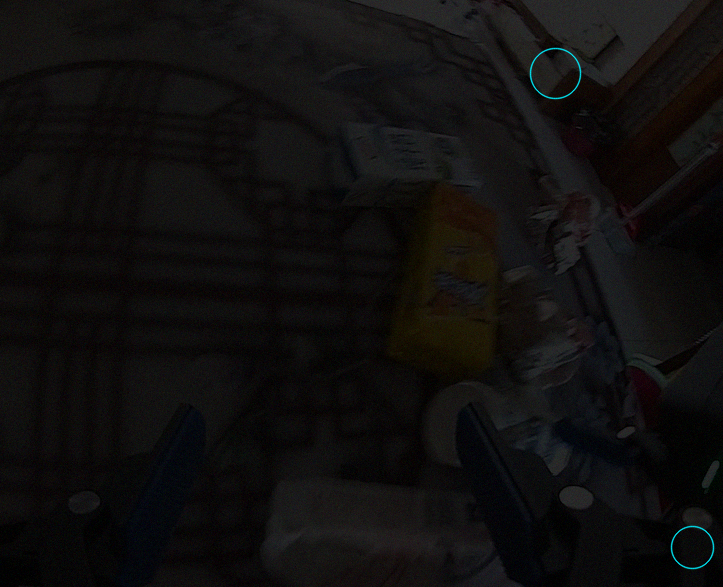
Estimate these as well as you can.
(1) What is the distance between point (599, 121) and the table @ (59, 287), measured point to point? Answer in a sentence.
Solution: That's roughly 270.1 cm.
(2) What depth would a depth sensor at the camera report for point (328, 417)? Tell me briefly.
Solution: Approximately 24.5 cm.
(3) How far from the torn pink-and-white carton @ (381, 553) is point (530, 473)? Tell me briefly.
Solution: Just about 10.3 cm.
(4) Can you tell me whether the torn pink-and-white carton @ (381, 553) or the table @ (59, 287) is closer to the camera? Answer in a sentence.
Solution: The torn pink-and-white carton is in front.
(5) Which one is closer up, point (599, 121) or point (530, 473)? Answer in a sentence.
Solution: Point (530, 473) is closer to the camera.
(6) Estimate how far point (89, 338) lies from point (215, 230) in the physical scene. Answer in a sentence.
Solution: I'd say 10.4 cm.
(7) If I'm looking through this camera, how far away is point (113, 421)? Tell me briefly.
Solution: Somewhere near 19.4 cm.
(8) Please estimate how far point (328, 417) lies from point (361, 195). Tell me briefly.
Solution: About 15.5 cm.
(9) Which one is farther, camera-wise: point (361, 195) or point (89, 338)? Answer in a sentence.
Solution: I think point (361, 195).
